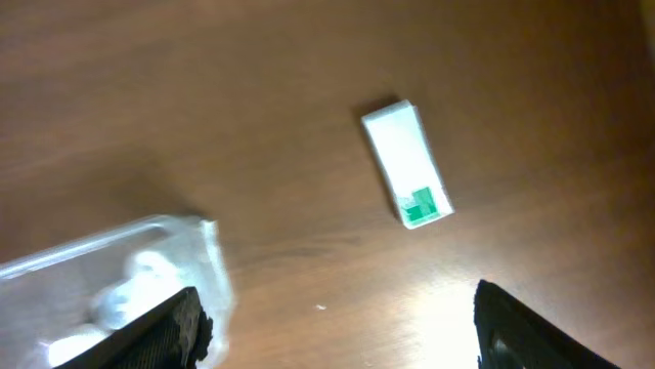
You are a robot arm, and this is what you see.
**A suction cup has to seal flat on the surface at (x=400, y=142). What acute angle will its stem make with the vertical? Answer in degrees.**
3°

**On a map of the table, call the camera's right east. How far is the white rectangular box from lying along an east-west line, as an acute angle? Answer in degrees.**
69°

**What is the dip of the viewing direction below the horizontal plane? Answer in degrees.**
87°

